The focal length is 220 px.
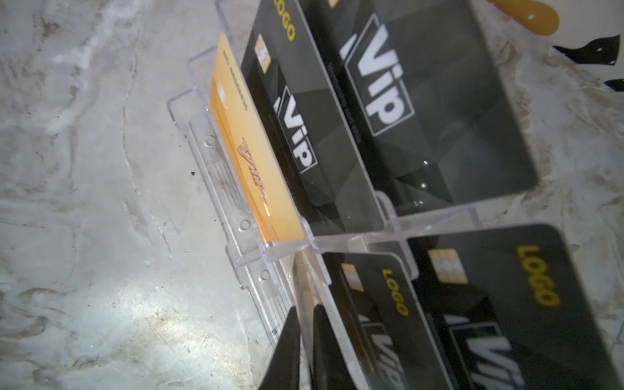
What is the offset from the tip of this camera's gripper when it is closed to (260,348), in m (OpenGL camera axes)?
(-0.034, -0.054, -0.064)

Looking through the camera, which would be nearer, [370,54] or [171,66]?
[370,54]

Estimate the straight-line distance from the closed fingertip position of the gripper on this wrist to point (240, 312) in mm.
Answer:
85

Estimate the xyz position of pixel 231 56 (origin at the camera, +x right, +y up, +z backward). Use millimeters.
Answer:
(-31, 51, -88)

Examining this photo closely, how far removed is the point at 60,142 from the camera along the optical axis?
15.5cm

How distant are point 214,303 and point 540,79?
288 mm

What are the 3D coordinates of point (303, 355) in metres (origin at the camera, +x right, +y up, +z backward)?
(-0.002, -0.054, -0.077)

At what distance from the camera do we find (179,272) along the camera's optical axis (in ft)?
0.515

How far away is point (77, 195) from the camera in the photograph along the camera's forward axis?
155mm

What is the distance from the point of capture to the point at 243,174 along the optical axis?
0.129 meters

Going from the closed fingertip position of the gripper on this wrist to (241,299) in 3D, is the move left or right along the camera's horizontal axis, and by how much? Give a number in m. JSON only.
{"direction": "left", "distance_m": 0.047}

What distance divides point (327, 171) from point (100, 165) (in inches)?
6.74

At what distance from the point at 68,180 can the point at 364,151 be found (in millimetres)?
206

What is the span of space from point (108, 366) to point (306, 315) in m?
0.174

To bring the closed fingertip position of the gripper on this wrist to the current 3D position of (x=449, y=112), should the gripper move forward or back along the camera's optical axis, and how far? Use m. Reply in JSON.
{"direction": "back", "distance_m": 0.041}

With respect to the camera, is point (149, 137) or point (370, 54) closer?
point (370, 54)

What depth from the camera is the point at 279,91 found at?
0.295 feet

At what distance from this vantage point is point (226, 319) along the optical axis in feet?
0.517

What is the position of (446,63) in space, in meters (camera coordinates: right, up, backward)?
(0.032, 0.028, -0.051)

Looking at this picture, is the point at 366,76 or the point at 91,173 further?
the point at 91,173

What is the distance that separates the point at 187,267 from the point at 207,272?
15mm

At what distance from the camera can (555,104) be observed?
165 millimetres

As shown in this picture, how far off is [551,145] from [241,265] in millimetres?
247

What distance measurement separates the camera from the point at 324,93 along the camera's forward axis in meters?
0.073

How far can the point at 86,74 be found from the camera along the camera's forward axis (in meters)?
0.155
